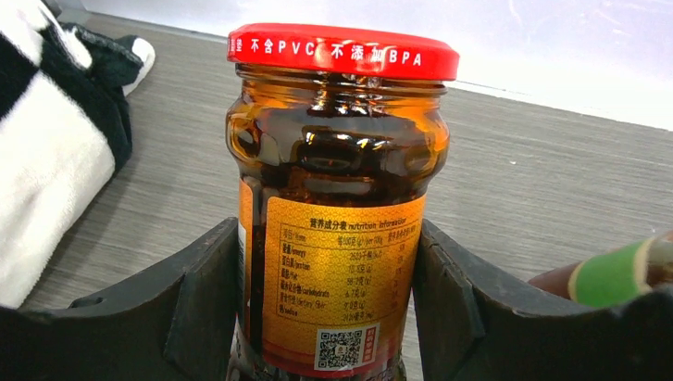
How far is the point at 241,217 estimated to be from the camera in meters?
0.113

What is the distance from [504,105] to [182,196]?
284 mm

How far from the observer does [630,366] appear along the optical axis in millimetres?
44

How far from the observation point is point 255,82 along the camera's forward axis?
98 mm

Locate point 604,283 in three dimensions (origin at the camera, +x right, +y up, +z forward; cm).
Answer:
(8.6, -3.0, 12.9)

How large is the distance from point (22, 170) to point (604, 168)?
0.398 m

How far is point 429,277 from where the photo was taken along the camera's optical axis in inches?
4.55

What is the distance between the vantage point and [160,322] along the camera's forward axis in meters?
0.075

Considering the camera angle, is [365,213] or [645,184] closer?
[365,213]

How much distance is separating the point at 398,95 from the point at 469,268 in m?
0.045

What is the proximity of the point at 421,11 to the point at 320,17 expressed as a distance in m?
0.091

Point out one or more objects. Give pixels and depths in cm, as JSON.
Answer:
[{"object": "squat jar", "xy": [337, 153], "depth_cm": 9.1}, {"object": "checkered blanket", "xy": [4, 171], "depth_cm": 18.9}]

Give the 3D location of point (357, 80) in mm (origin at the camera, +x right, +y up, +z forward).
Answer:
(5, 25, 91)

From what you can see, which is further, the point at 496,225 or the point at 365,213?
the point at 496,225

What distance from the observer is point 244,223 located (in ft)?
0.362

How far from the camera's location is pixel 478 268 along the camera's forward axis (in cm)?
9.8

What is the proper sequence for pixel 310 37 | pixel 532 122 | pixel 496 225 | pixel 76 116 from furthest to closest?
pixel 532 122 > pixel 496 225 > pixel 76 116 > pixel 310 37

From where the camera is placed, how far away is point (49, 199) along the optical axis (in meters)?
0.215
